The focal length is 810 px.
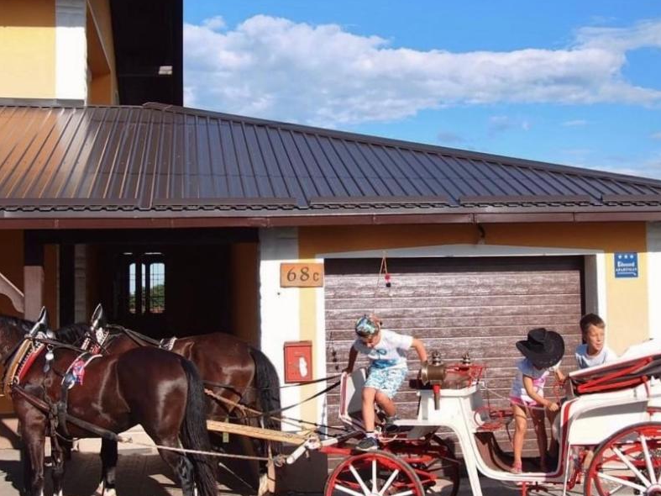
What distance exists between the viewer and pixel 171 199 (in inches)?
289

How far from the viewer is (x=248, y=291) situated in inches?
359

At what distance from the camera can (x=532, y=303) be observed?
8.38 meters

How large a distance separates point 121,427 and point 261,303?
1.87 meters

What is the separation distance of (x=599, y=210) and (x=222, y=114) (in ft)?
18.3

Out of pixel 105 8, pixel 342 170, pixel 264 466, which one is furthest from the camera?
pixel 105 8

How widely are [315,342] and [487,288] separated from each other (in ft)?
6.19

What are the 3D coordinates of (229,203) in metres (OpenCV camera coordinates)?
(-0.90, -0.40, 7.34)

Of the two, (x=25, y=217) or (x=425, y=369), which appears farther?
(x=25, y=217)

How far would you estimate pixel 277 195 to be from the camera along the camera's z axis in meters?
7.74

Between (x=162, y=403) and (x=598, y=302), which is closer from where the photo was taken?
(x=162, y=403)

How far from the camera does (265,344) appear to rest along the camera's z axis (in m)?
7.77

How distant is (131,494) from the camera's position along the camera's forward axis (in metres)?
7.74

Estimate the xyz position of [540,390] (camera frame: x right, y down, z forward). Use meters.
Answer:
(1.56, 1.06, 6.01)

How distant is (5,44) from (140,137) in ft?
11.8

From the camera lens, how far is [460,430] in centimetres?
561

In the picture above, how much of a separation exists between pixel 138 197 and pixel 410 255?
8.74 feet

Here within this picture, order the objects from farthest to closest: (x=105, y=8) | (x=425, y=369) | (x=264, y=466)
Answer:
(x=105, y=8), (x=264, y=466), (x=425, y=369)

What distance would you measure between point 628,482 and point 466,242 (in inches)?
131

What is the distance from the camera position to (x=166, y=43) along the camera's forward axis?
17.2m

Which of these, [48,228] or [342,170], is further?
[342,170]

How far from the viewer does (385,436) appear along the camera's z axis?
596 cm

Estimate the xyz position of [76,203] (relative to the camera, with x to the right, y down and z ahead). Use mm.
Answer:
(-2209, -384, 7155)
